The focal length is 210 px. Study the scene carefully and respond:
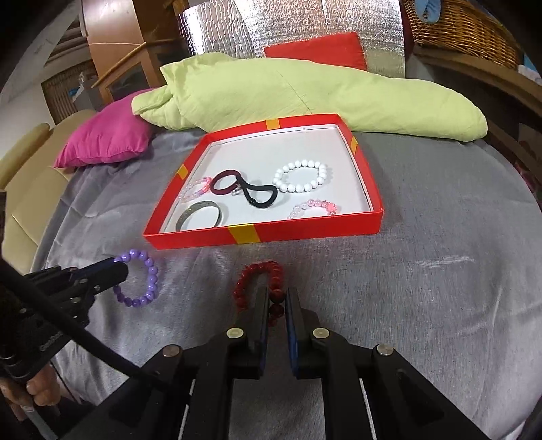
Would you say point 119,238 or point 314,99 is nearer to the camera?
point 119,238

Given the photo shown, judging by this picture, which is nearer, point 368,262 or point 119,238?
point 368,262

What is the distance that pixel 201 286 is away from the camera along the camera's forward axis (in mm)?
185

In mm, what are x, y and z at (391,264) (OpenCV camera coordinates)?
(102, 23, 160)

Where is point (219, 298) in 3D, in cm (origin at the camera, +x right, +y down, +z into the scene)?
(-4.9, 5.3, 17.4)

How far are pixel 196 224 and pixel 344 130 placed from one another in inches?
10.51

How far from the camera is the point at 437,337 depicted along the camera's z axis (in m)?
0.111

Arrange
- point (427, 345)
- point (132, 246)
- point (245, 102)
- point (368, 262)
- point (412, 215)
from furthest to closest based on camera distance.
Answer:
point (245, 102)
point (132, 246)
point (412, 215)
point (368, 262)
point (427, 345)

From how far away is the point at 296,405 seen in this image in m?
0.110

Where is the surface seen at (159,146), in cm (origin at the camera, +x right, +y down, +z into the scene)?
(-32.6, -26.3, 48.4)

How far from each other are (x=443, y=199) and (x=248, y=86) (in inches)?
15.20

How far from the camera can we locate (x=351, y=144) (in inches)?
10.22

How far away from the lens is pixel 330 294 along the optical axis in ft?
0.515

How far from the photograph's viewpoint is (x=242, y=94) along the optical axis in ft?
1.103

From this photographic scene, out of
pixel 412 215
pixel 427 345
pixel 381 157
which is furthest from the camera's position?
pixel 381 157

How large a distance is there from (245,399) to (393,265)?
162 millimetres

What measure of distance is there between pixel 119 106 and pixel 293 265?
0.742 m

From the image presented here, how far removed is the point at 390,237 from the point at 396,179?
10.3 centimetres

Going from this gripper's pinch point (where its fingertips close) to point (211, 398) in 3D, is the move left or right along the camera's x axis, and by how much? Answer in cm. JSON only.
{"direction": "left", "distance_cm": 1.9}

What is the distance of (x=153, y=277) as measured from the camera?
0.594 feet

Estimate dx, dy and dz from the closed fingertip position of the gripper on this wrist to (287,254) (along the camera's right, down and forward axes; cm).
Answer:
(1.0, -2.2, 6.1)

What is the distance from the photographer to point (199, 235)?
0.202 m

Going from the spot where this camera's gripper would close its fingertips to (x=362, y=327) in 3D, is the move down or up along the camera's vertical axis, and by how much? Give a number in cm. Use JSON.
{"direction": "down", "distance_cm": 2.9}

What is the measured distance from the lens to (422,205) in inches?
7.65

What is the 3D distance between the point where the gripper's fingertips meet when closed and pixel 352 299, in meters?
0.064

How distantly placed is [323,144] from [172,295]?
298 millimetres

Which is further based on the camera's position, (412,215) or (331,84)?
(331,84)
